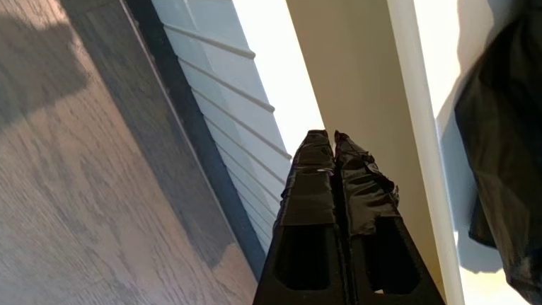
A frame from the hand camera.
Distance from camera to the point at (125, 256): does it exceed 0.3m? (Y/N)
Y

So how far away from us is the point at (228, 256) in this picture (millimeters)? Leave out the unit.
683

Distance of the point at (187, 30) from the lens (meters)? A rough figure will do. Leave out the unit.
0.23

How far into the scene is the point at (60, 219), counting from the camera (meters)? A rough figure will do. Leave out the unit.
0.56

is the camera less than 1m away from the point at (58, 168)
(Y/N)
Y

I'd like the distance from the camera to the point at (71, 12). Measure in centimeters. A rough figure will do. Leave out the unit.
50

